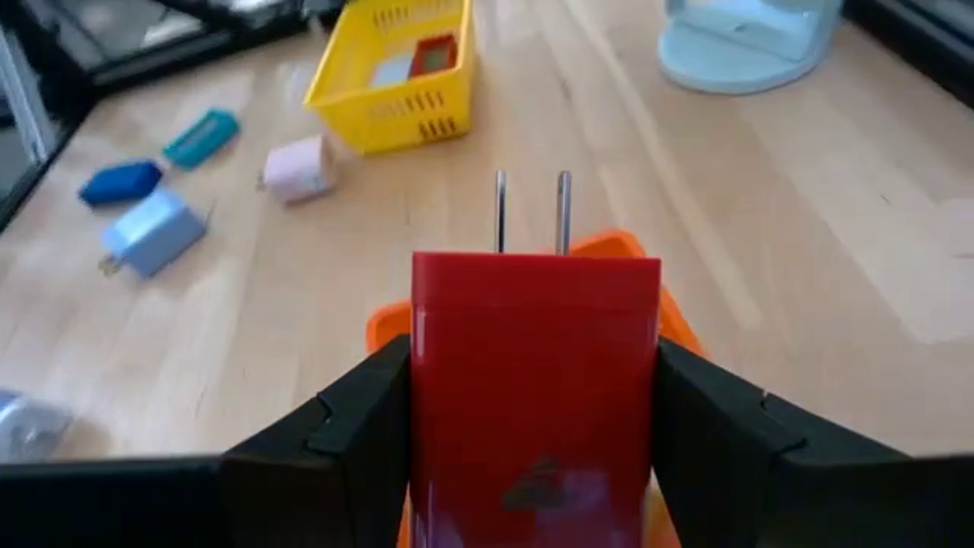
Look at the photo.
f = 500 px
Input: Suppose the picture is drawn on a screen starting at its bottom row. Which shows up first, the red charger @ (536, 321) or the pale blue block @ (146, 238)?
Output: the red charger
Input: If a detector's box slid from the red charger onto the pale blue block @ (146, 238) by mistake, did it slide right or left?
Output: left
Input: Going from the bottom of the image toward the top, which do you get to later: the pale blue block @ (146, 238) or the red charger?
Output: the pale blue block
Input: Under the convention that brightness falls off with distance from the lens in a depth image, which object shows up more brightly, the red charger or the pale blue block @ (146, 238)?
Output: the red charger
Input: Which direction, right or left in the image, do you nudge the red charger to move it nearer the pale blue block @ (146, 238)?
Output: left
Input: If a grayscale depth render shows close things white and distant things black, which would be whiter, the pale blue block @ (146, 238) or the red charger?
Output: the red charger
